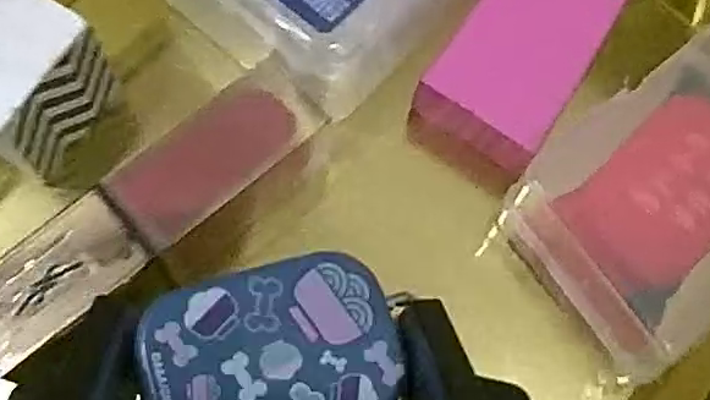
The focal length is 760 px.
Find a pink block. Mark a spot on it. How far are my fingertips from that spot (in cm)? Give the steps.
Where the fingertips would meet: at (277, 324), depth ≈ 12.9 cm
Pink block: at (526, 44), depth ≈ 16.4 cm
Forward = object depth − fingertip depth = 16.4 − 12.9 = 3.5 cm
Right of the fingertips ≈ 5.7 cm
Down from the fingertips ≈ -5.3 cm
Straight-line distance = √(forward² + right² + down²) = √(3.5² + 5.7² + (-5.3)²) = 8.5 cm
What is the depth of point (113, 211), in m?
0.144
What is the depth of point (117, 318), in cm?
10.9
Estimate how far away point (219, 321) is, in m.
0.114
